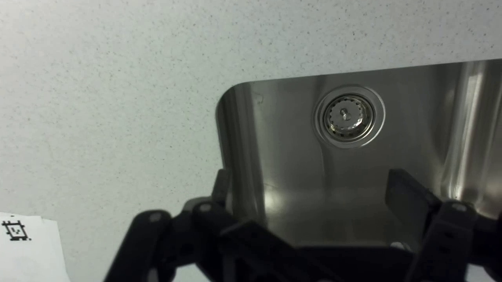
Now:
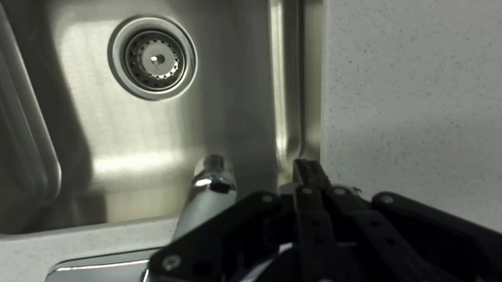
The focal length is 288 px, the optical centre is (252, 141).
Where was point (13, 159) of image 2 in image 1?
[240, 190]
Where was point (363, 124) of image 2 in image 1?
out of view
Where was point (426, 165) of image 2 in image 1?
out of view
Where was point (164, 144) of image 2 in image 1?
[344, 182]
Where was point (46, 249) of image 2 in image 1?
hidden
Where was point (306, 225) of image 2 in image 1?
on the gripper
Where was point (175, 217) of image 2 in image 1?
hidden
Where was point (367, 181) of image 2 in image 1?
out of view
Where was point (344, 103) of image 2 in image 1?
out of view
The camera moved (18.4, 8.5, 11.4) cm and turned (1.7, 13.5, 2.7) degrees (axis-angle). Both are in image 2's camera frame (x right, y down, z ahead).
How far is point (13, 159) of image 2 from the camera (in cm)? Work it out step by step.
Same point in image 1: (240, 190)
Lens distortion: small
Corrected for the turn = (240, 190) rotated by (-1.7, -13.5, -2.7) degrees = (172, 203)
Parallax in x = 172 - 13 = 159 px
Pixels from centre = 172 - 252 = -80 px
Depth = (focal length * move right - pixels from centre * move ahead) / parallax = (288 * 18.4 - (-80) * 11.4) / 159 = (5299.2 - (-912)) / 159 = 6211.2 / 159 = 39.1 cm
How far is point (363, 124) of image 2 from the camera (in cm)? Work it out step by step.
Same point in image 1: out of view, so can't triangulate
Depth ≈ 31.6 cm
